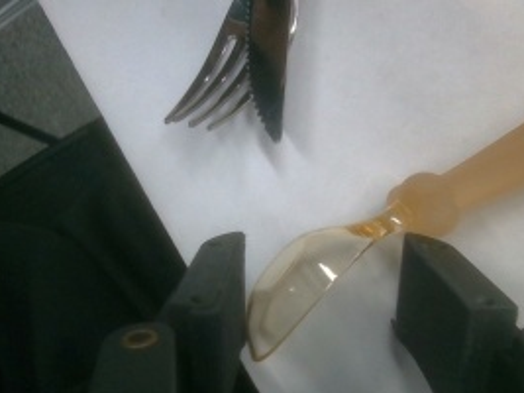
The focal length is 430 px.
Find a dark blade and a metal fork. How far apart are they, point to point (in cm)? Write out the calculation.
Dark blade: pixel (267, 36), depth ≈ 12.5 cm
Metal fork: pixel (222, 67), depth ≈ 13.3 cm
Gap in the image plane ≈ 1.6 cm
Depth gap = 13.3 − 12.5 = 0.8 cm
Straight-line distance = √(gap in the image plane² + depth gap²) = √(1.6² + 0.8²) = 1.8 cm
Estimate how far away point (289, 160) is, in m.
0.125
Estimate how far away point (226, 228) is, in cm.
12.4
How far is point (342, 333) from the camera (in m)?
0.112
